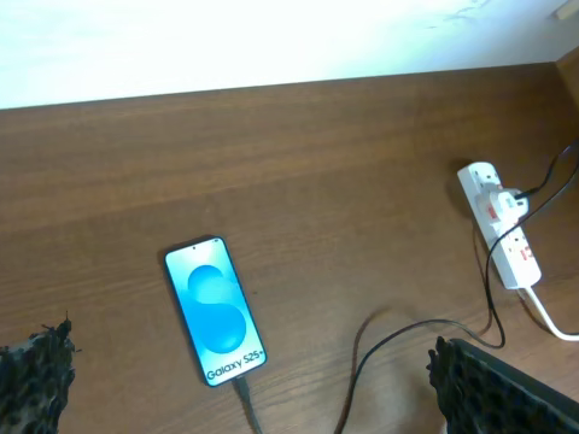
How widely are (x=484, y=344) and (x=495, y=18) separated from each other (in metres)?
0.496

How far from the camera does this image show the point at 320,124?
59.8cm

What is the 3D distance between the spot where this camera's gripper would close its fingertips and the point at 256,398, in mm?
387

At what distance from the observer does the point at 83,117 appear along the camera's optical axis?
0.462m

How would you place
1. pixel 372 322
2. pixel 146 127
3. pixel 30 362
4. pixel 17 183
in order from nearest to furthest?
pixel 30 362 → pixel 17 183 → pixel 146 127 → pixel 372 322

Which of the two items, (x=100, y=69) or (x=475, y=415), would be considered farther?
(x=100, y=69)

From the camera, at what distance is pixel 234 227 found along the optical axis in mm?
495

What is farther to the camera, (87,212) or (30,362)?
(87,212)

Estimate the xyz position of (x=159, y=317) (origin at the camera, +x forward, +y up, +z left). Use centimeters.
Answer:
(42.7, -11.2, 14.5)

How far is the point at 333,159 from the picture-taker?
58.7 centimetres

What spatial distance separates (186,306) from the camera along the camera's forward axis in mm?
434

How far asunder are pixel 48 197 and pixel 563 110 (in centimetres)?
97.4

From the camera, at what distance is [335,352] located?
0.494m

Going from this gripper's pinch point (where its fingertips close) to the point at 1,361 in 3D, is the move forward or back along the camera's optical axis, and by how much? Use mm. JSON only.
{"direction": "back", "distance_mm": 25}

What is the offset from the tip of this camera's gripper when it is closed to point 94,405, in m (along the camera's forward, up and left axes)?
(0.283, -0.156, 0.188)

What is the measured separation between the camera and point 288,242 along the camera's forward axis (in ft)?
1.698

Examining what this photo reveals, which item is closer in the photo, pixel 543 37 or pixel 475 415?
pixel 475 415

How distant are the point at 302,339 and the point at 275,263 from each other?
99 millimetres

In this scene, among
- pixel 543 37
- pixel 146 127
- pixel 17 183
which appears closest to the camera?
pixel 17 183

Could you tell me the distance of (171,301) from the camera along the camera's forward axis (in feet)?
1.434

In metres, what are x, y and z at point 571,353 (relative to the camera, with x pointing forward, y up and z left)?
(0.649, -0.217, -0.445)

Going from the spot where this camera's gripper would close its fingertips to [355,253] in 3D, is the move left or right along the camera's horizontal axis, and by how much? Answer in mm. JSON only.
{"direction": "right", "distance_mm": 98}

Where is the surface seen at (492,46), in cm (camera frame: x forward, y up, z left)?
(72.4, 30.6, -36.2)

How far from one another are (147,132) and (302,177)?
21.6 centimetres

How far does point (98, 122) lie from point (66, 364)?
17.56 inches

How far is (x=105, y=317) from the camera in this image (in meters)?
0.406

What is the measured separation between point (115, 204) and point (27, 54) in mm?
176
